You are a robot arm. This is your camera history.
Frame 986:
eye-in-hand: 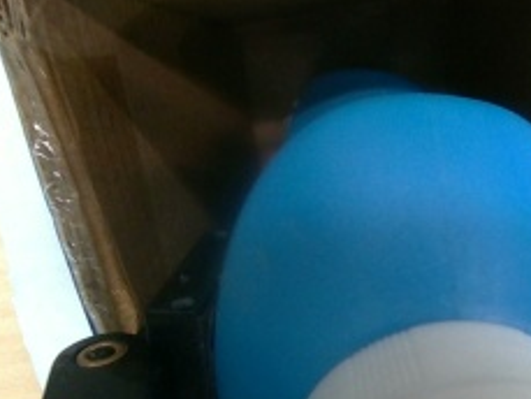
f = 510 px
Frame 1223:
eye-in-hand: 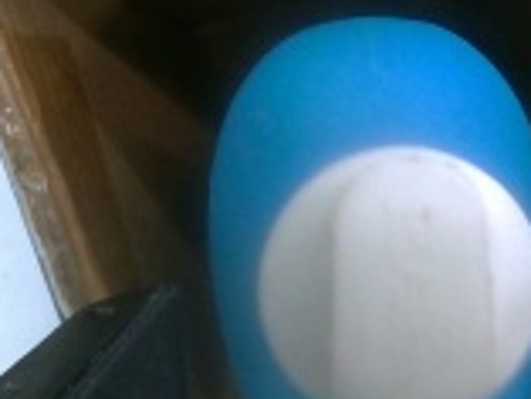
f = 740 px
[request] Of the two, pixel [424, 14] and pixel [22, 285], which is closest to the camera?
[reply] Pixel [424, 14]
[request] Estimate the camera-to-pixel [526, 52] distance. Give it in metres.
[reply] 0.177 meters
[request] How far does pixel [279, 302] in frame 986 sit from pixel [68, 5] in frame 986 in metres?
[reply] 0.061 meters
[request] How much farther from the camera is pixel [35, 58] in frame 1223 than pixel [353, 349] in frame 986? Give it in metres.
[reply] 0.057 meters
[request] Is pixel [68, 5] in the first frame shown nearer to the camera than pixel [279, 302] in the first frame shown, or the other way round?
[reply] Pixel [279, 302] in the first frame shown
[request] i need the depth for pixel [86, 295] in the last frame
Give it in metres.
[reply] 0.100 meters
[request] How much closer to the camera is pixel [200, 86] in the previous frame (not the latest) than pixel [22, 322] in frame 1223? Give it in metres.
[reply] 0.134 meters
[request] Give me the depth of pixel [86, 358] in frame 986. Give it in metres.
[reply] 0.071 meters
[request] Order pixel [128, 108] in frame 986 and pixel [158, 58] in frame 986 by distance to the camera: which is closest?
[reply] Pixel [128, 108] in frame 986
